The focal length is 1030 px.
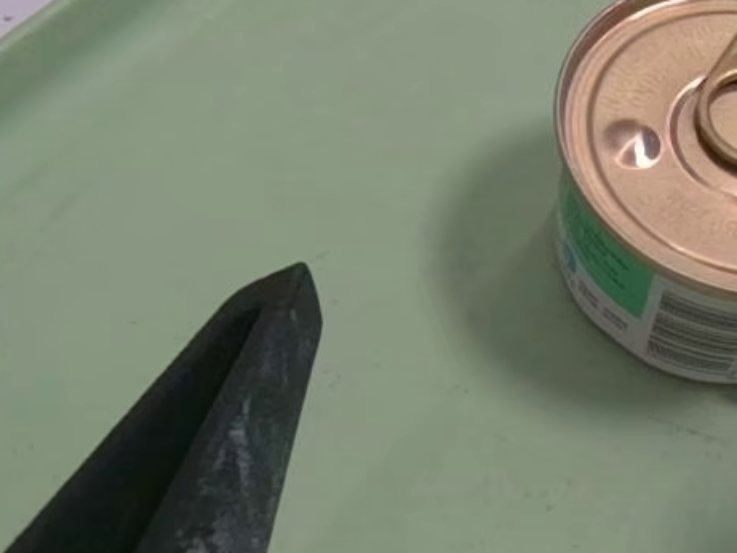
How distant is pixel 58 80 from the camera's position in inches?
8.68

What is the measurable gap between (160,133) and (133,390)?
0.055 metres

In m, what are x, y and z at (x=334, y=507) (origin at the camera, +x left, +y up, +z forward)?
(0.005, -0.037, 0.170)

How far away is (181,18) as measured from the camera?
0.756 feet

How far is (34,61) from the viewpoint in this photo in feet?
0.716

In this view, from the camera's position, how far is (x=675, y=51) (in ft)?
0.553

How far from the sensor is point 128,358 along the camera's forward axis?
0.189 metres

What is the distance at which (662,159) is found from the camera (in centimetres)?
15.8

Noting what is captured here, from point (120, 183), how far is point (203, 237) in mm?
20

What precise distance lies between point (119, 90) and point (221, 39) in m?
0.023

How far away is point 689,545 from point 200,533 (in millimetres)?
98

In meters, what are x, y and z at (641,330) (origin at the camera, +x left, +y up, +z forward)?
(-0.045, -0.009, 0.164)

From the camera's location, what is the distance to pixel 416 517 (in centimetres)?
16.8

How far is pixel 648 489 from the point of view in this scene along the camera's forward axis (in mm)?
166

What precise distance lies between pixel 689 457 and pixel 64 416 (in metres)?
0.104

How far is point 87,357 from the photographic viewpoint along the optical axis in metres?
0.190

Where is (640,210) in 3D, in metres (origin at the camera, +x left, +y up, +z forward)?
(-0.041, 0.010, 0.152)
